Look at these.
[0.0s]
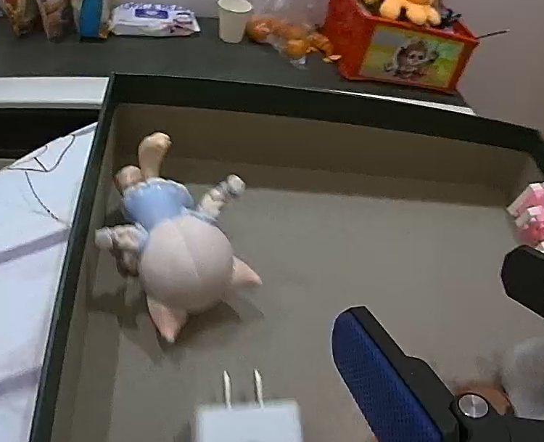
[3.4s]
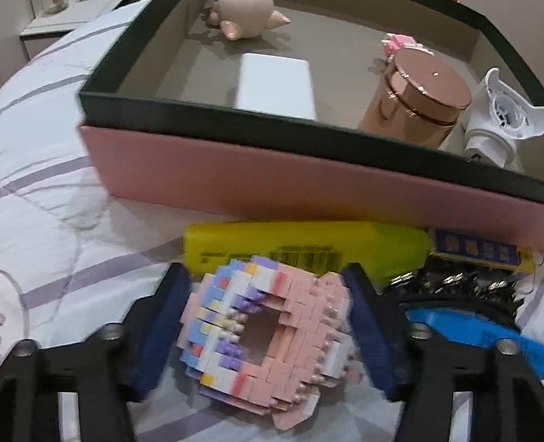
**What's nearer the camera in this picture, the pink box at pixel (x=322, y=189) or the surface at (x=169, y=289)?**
surface at (x=169, y=289)

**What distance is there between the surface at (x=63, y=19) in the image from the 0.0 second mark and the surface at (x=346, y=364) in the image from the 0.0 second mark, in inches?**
37.9

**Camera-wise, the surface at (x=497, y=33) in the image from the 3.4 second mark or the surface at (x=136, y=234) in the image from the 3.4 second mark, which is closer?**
surface at (x=136, y=234) in the image from the 3.4 second mark

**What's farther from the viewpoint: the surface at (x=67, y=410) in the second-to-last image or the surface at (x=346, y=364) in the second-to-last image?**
surface at (x=67, y=410) in the second-to-last image

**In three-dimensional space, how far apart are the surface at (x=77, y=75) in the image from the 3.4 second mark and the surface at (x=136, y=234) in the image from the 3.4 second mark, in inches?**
5.1

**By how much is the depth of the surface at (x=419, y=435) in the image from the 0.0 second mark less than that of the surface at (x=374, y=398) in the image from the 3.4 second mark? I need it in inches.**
1.3

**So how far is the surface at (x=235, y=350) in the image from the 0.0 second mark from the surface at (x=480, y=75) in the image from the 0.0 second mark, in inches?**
56.0

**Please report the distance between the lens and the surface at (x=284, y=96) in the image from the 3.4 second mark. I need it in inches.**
5.7

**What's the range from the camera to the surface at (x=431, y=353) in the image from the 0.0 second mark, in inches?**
8.5

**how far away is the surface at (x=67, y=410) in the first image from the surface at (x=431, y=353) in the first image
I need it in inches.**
6.8

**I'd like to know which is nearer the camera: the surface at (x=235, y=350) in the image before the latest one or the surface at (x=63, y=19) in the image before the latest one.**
surface at (x=235, y=350) in the image before the latest one

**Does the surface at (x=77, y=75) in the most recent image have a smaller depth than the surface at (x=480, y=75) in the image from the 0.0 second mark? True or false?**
True

